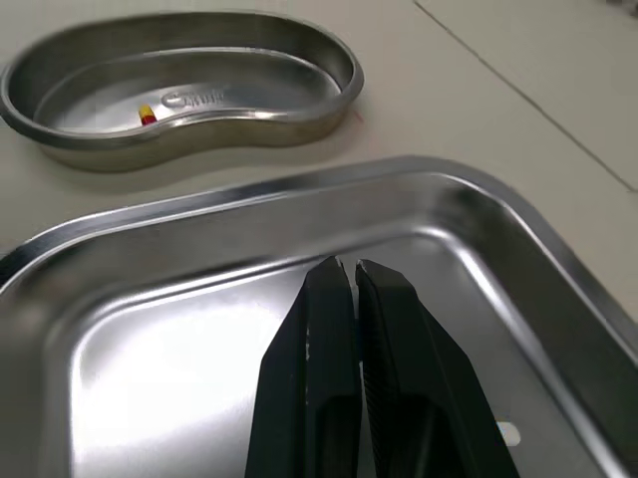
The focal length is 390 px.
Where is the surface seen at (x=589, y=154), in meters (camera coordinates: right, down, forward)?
(0.162, -0.052, 0.229)

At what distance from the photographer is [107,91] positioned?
0.214 metres

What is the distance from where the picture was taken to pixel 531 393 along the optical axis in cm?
13.6

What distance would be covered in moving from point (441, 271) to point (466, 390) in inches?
4.13

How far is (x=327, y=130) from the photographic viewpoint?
0.200 meters

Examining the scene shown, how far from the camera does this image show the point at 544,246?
14.7 cm

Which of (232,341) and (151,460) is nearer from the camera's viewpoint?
(151,460)

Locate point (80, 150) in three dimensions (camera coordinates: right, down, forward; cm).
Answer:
(-10.0, -3.8, 16.1)

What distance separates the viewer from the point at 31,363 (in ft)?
0.385

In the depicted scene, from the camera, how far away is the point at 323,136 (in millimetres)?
203

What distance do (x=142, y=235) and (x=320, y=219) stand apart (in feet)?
0.215

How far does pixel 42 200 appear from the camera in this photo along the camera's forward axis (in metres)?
0.165

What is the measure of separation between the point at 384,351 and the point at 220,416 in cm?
7.8

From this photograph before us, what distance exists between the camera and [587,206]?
20.1 centimetres

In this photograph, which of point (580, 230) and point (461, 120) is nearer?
point (580, 230)

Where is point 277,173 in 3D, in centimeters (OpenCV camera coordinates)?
(-2.0, -3.3, 18.8)

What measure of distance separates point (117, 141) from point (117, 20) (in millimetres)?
102

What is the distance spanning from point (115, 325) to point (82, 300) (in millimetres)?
14

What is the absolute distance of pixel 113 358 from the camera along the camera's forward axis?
5.04 inches

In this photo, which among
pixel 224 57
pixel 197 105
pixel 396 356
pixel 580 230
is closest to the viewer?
pixel 396 356

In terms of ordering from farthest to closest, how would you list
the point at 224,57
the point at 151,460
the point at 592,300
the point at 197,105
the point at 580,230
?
the point at 224,57, the point at 197,105, the point at 580,230, the point at 592,300, the point at 151,460

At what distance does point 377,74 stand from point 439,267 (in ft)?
0.496

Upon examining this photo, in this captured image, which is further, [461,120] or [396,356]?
[461,120]
